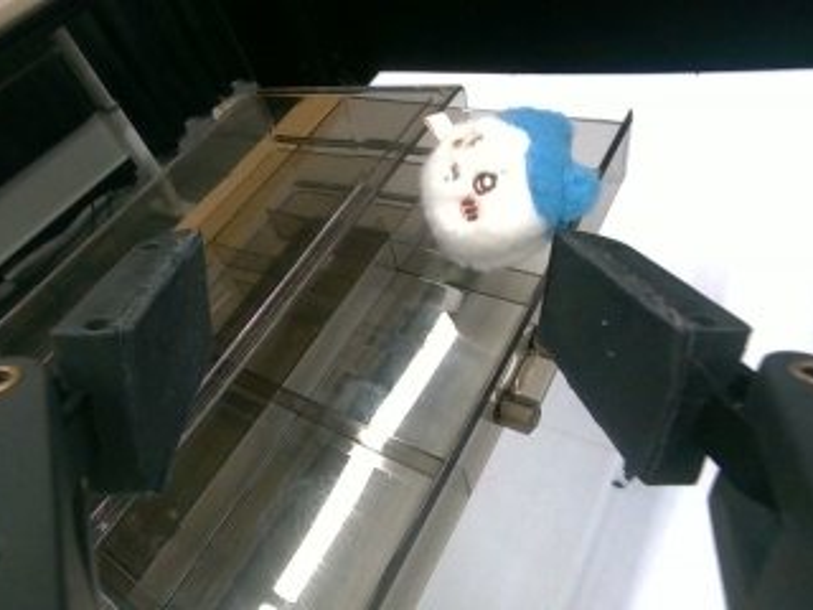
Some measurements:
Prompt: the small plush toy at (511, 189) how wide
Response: 5.8 centimeters

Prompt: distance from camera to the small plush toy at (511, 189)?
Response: 17.8 centimeters

